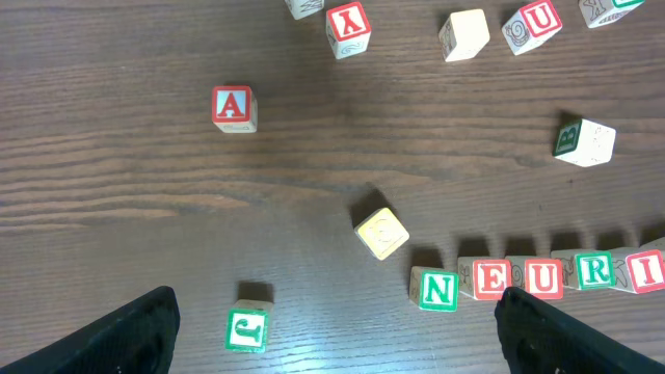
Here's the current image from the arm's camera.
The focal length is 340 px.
Keeping the gripper fixed, to line up with it the green-lettered cube at 432,287 would have to be pushed in this view to the left.
The correct sideways move for the gripper to avoid the yellow-faced cube at 381,233 is to the left.
